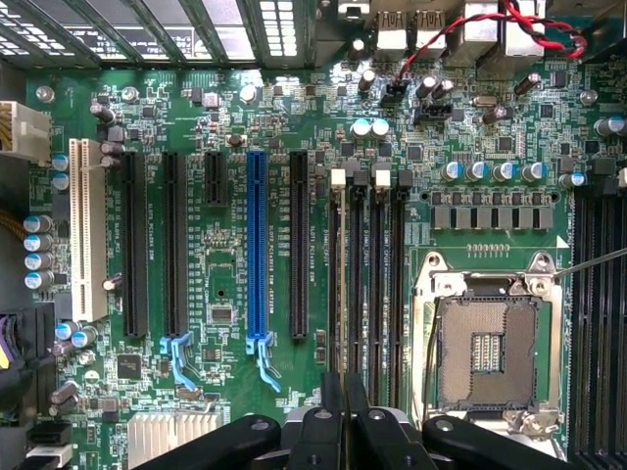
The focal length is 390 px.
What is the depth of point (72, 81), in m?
0.191
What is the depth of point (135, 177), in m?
0.190
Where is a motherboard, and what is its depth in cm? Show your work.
Location: (258, 232)
Opposite edges: (32, 271), (571, 252)
Span in the image = √((571 − 32)² + (271 − 252)²) = 539 px
Real span ≈ 27.2 cm
Distance from the camera = focal length × real span / span in the image = 390 × 27.2 / 539 = 19.7 cm
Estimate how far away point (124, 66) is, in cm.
19.0
